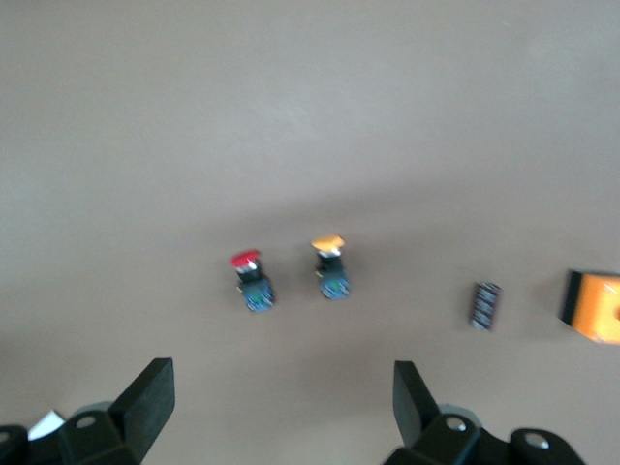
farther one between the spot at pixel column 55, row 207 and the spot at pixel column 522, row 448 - the spot at pixel column 55, row 207
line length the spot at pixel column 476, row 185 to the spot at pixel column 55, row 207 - 56.4 centimeters
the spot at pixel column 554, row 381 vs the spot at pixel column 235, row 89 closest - the spot at pixel column 235, row 89
